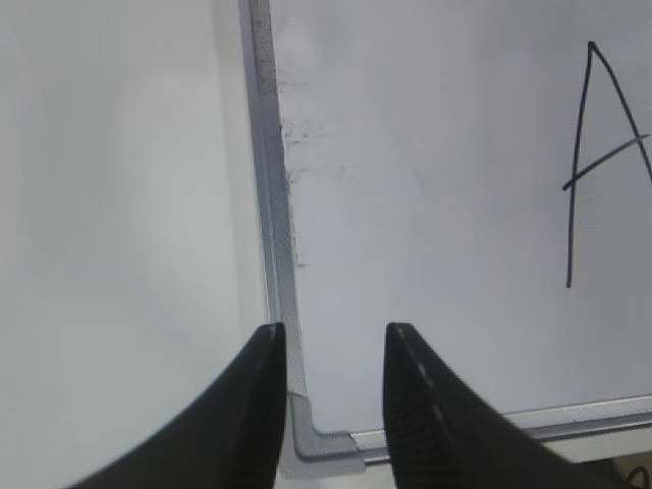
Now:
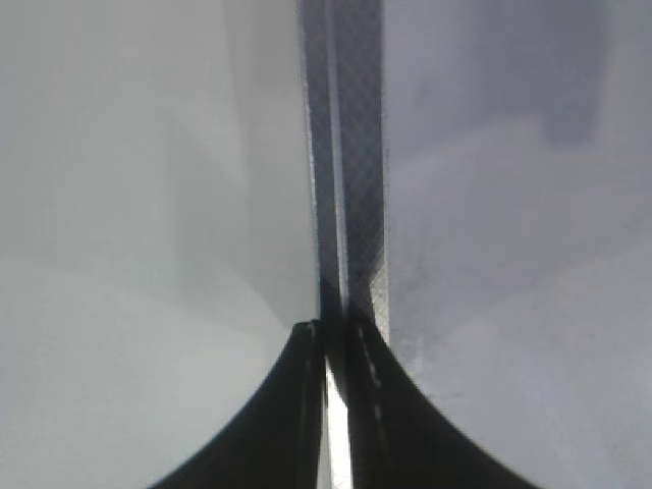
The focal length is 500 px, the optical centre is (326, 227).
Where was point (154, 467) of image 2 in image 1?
[162, 141]
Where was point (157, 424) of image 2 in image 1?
[165, 114]
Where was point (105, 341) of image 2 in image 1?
[145, 67]
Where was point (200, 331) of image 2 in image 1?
[189, 63]
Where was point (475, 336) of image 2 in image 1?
[310, 57]
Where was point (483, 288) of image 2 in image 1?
[310, 33]
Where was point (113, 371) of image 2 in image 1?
[147, 83]
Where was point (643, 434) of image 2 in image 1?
[393, 111]
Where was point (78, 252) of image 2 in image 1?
[139, 22]
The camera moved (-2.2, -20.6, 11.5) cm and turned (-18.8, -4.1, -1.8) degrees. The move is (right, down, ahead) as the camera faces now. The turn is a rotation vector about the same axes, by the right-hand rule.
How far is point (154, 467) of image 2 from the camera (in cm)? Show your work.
Same point in image 1: (162, 141)
Lens distortion: small
With the camera's turn undone = (162, 141) rotated by (18.8, 4.1, 1.8) degrees = (190, -46)
Shift in y = -46 - 467 = -513 px
Pixels from centre = -46 - 227 = -273 px
Depth = (focal length · move down - pixels from centre · move ahead) / shift = (500 · (-20.6) - (-273) · 11.5) / (-513) = (-10300 - (-3139.5)) / (-513) = -7160.5 / (-513) = 14.0 cm
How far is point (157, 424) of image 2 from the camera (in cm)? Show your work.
Same point in image 1: (165, 114)
Lens distortion: small
With the camera's turn undone = (165, 114) rotated by (18.8, 4.1, 1.8) degrees = (191, -80)
Shift in y = -80 - 424 = -504 px
Pixels from centre = -80 - 227 = -307 px
Depth = (focal length · move down - pixels from centre · move ahead) / shift = (500 · (-20.6) - (-307) · 11.5) / (-504) = (-10300 - (-3530.5)) / (-504) = -6769.5 / (-504) = 13.4 cm
